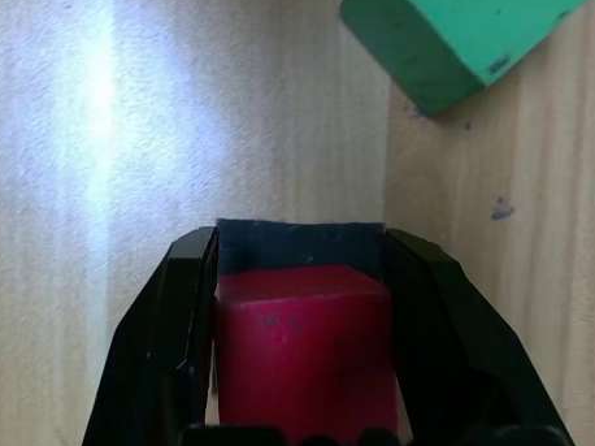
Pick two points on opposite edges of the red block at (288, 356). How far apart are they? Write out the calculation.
Real size: about 3.7 cm
Endpoints: (219, 360), (389, 352)
Size in the image = sqrt((389 - 219)^2 + (360 - 352)^2) = 170 px
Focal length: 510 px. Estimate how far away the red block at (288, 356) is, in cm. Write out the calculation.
Depth = focal length * real size / size in the image = 510 * 3.7 / 170 = 11.1 cm
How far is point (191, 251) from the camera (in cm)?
11.1
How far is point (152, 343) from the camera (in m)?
0.085
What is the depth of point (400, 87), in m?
0.145
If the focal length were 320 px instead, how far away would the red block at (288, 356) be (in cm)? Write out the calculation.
Depth = focal length * real size / size in the image = 320 * 3.7 / 170 = 7.0 cm
